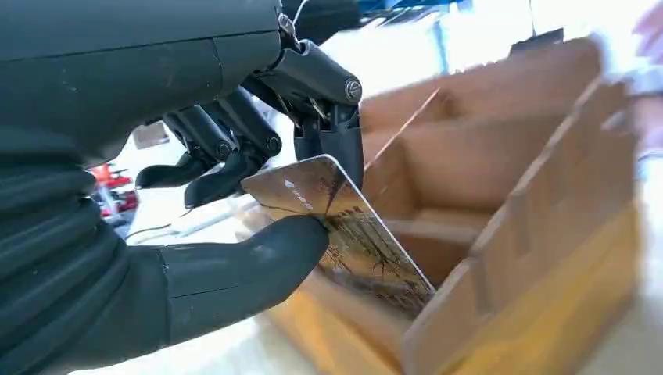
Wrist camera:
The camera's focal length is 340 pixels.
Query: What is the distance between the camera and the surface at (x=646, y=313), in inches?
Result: approx. 6.6 in
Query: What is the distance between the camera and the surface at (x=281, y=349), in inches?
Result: approx. 8.7 in
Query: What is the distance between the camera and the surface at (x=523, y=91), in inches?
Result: approx. 6.9 in
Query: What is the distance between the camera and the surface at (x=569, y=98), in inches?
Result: approx. 6.2 in
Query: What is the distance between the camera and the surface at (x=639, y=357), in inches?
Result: approx. 5.8 in
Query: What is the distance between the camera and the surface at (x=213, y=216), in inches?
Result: approx. 25.5 in
